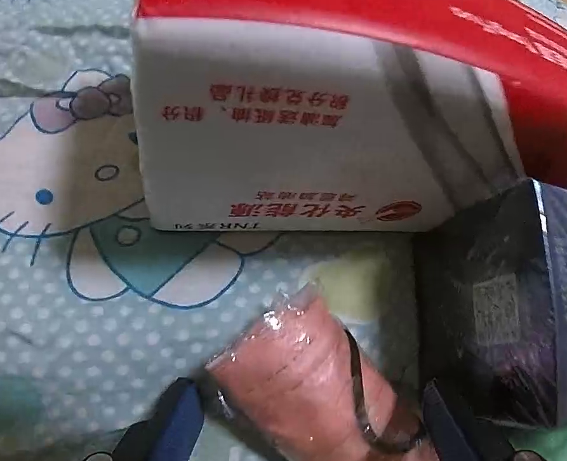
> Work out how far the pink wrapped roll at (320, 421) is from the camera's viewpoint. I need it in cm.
9.7
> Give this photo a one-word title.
Packages
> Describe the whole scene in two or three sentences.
A red-and-white box with upside-down red Chinese writing sits on a pale blue-green cloth printed with dots and a cartoon cat wearing a bow. In front of it lies a pink item in shiny clear wrapping with a dark band across it, between the dark tips of a gripper. A dark box with a pale square code on its side stands at the right.
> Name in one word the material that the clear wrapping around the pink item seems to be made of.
Plastic
